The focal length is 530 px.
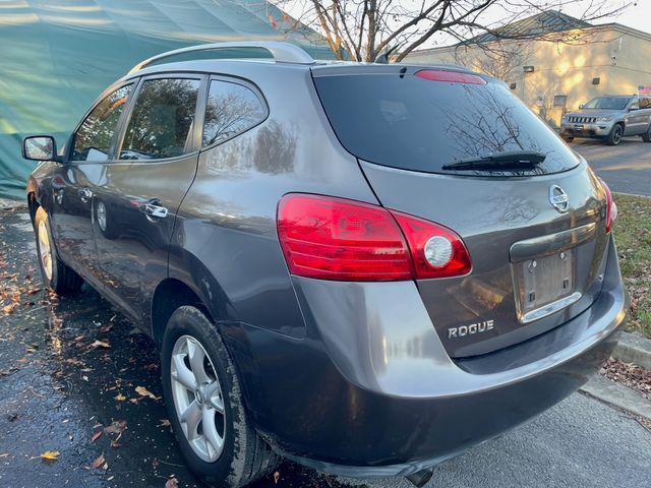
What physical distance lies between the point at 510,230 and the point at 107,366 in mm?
2740

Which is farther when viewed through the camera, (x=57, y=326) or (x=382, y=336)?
(x=57, y=326)

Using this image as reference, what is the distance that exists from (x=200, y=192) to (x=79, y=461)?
146 cm

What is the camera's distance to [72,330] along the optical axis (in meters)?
3.98

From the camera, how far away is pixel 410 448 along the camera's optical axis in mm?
1720

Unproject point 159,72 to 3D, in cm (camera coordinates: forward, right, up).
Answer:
(299, -95, 97)

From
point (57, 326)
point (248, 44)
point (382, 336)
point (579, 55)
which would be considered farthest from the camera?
point (579, 55)

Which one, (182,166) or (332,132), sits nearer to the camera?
(332,132)

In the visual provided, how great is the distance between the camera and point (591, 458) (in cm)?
265

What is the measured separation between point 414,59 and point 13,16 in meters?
18.4

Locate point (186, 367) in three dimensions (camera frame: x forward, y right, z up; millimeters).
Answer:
(2451, -647, -576)

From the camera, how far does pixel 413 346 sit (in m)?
1.68

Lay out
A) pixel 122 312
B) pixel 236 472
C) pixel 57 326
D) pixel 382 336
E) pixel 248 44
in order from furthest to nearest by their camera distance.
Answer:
pixel 57 326
pixel 122 312
pixel 248 44
pixel 236 472
pixel 382 336

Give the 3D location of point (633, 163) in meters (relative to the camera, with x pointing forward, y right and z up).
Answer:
(13.99, 8.18, 2.15)

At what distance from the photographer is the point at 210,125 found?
238cm

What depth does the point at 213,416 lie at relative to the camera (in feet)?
7.57

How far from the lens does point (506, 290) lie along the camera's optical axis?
1886 mm

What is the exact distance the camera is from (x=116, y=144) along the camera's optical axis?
10.5ft

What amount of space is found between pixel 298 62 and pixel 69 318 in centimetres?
310

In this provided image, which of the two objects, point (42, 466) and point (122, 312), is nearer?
point (42, 466)

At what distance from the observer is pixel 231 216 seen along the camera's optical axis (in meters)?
2.02

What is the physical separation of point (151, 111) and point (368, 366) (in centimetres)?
207

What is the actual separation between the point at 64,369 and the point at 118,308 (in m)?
0.58
